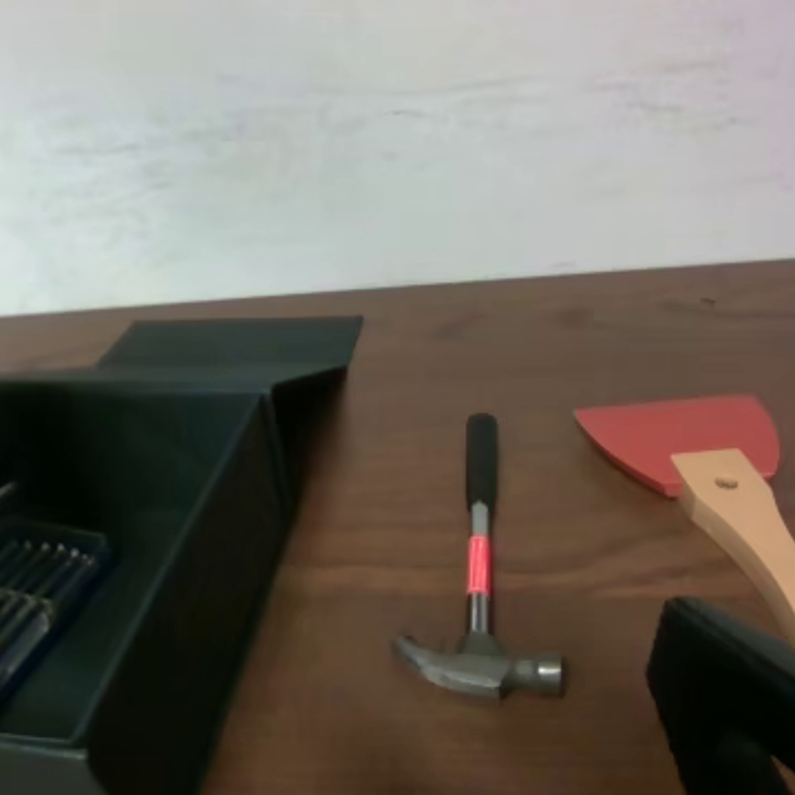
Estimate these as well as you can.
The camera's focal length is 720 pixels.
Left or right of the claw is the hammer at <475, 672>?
right
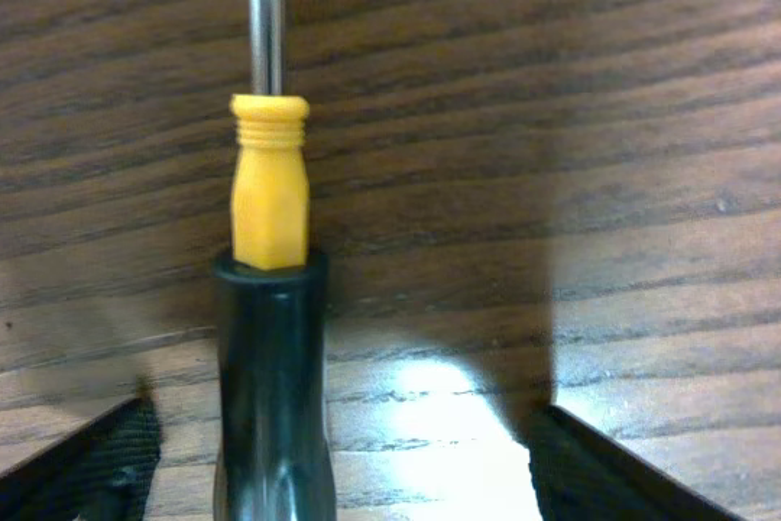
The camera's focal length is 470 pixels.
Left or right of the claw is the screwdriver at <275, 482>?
left
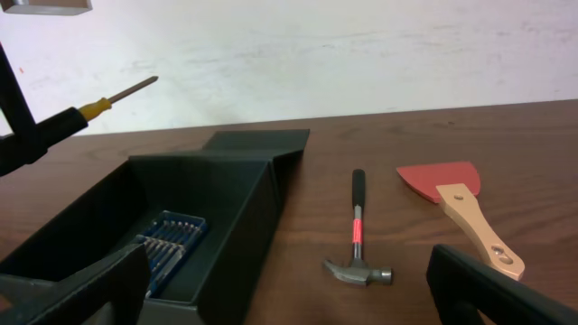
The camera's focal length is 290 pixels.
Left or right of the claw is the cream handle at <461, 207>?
right
